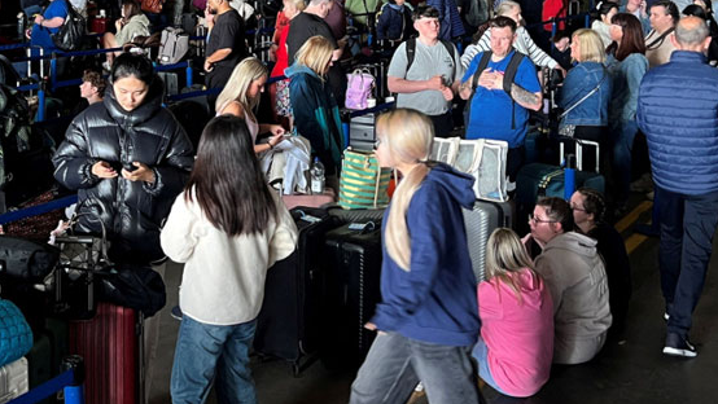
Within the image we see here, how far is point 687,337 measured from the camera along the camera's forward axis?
25.9 ft

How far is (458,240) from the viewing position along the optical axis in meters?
5.07

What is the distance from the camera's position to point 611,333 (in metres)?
8.10

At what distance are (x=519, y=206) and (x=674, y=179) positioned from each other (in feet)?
5.84

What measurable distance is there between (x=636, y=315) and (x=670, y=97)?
184 cm

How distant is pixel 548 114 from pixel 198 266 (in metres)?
5.84

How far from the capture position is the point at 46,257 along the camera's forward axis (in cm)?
536

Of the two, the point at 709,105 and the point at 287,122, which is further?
the point at 287,122

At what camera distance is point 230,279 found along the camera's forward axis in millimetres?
5242

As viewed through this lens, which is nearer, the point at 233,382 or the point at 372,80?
the point at 233,382

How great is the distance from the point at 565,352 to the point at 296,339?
5.69 feet

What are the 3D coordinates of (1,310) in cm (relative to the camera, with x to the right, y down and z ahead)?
(-150, 45, 489)

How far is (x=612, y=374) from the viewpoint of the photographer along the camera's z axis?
7461 mm

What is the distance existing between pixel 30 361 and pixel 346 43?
9.69 m

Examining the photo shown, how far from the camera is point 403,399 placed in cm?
537

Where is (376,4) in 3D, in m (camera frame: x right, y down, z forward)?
(0.27, -3.08, 18.22)

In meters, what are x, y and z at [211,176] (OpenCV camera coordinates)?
(-0.65, -0.11, 5.16)

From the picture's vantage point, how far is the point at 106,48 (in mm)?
14406

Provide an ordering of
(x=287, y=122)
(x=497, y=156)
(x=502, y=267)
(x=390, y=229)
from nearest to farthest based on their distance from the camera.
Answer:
(x=390, y=229) → (x=502, y=267) → (x=497, y=156) → (x=287, y=122)

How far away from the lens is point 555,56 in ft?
46.4

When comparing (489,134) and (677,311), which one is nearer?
(677,311)

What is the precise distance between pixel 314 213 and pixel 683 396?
8.17ft

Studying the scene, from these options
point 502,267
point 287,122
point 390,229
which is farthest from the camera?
point 287,122
